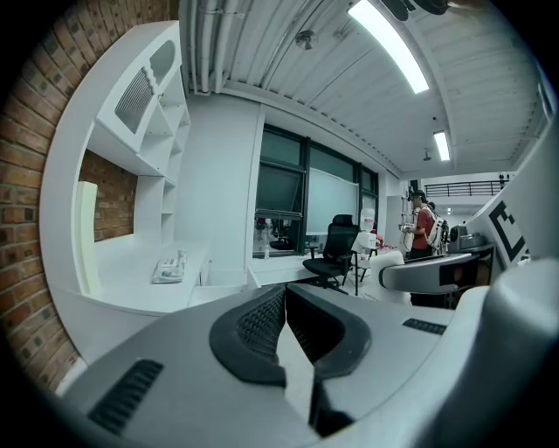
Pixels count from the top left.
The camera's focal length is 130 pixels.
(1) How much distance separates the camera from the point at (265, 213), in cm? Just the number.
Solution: 190.2
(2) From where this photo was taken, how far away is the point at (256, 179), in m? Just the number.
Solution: 1.571
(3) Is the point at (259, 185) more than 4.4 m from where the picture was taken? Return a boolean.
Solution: False
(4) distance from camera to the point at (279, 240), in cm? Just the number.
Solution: 212.6
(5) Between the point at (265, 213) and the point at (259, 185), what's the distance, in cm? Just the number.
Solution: 41.2
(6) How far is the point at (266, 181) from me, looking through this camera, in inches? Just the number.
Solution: 76.2
